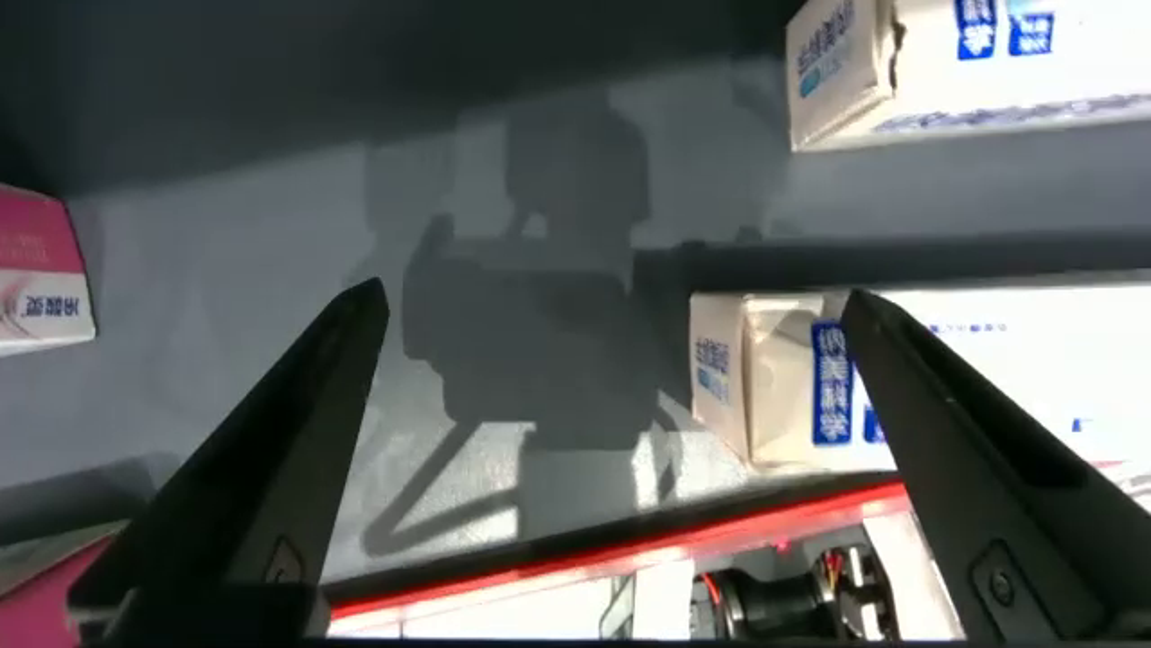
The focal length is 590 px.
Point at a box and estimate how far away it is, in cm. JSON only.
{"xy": [45, 303], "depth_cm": 16.8}
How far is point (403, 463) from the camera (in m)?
0.186
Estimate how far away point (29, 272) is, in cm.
16.5
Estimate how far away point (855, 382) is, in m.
0.129
